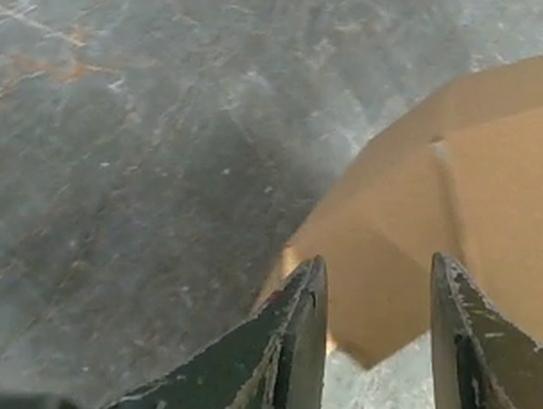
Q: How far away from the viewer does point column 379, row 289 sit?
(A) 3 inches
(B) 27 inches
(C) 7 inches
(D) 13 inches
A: C
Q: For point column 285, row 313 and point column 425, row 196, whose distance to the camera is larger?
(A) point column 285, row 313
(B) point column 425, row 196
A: B
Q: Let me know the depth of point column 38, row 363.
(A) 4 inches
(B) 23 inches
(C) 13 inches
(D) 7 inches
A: C
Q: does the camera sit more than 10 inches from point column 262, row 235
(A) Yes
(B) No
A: A
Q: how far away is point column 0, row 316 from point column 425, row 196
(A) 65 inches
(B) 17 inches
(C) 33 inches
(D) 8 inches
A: D
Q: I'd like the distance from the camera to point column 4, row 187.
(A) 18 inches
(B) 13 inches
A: B
